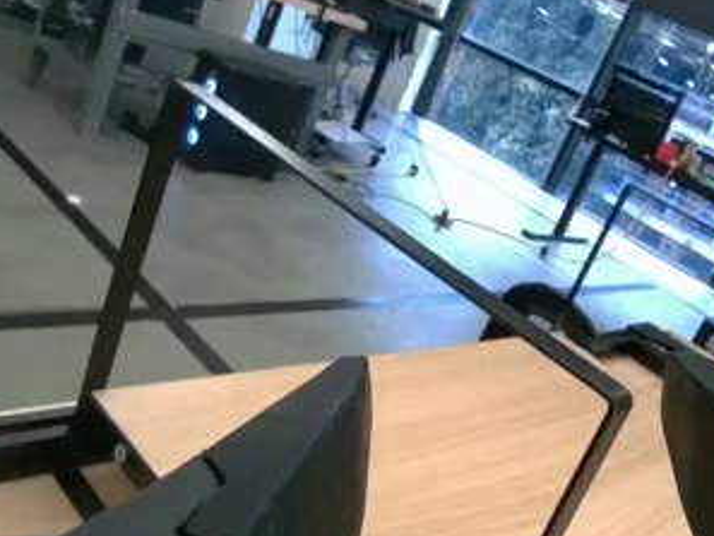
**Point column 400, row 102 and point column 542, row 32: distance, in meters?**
around 0.94 metres

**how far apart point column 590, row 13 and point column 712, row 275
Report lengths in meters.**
around 1.64 metres

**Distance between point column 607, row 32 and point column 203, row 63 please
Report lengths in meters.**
around 2.27 metres

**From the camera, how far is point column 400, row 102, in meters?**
around 4.74 metres

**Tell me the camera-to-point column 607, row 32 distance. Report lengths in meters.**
around 4.19 metres

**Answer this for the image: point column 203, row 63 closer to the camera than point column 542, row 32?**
yes

